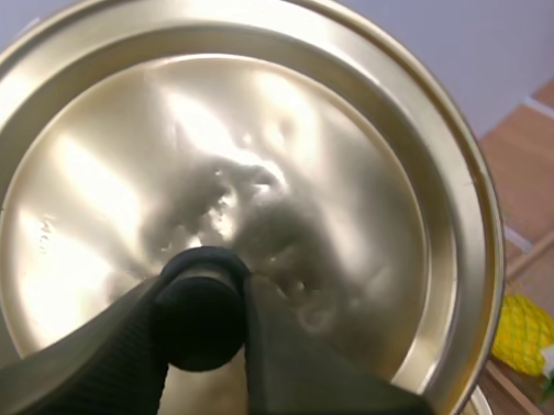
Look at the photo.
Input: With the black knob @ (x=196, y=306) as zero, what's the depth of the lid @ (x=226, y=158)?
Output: Approximately 4.1 cm
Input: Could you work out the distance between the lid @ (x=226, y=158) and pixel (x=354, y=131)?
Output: Approximately 4.6 cm
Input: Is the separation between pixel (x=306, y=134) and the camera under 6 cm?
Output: No
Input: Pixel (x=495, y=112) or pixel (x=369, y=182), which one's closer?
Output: Pixel (x=369, y=182)
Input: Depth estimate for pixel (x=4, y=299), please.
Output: Approximately 14.8 cm
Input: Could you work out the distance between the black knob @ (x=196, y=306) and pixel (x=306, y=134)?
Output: Approximately 7.3 cm
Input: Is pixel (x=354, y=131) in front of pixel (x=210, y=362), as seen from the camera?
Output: No
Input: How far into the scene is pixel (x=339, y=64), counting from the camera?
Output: Approximately 14.5 cm
